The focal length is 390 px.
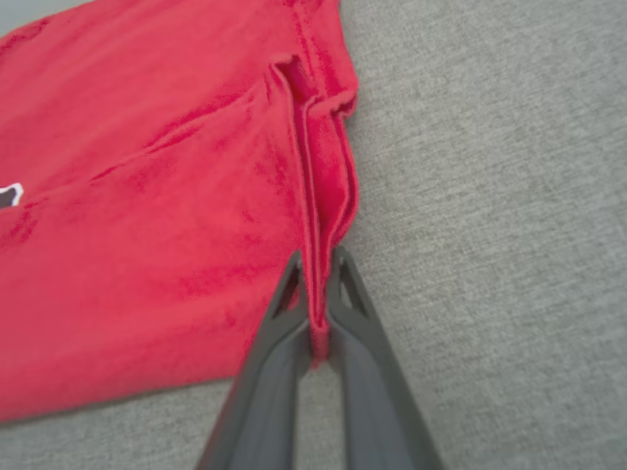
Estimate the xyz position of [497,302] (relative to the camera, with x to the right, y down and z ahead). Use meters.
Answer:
(0.047, 0.017, 0.102)

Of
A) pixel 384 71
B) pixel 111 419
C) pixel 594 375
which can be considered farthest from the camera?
pixel 384 71

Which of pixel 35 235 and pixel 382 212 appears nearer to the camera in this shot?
pixel 382 212

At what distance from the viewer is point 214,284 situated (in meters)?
0.118

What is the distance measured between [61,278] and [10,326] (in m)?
0.023

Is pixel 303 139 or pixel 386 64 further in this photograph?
pixel 386 64

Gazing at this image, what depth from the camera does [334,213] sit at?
114 millimetres

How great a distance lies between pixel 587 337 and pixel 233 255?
0.094m

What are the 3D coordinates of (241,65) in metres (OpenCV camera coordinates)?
(-0.028, -0.067, 0.153)

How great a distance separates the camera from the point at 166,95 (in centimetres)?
15.9

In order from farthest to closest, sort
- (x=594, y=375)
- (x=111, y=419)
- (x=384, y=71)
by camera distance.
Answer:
(x=384, y=71), (x=111, y=419), (x=594, y=375)

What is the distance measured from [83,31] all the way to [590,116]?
24.1 cm

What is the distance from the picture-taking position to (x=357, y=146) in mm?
131

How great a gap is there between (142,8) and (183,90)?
80 millimetres

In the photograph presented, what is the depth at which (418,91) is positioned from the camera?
0.134 meters

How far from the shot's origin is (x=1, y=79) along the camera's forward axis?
20.8 cm

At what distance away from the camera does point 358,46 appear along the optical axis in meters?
0.151

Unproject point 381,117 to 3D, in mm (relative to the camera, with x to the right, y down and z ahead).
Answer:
(23, -40, 134)

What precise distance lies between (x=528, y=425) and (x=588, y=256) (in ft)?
0.146

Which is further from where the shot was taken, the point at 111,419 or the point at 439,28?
the point at 439,28

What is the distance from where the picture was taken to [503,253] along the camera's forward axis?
106mm

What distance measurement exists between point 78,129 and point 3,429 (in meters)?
0.119

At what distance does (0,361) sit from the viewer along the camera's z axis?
0.409 ft
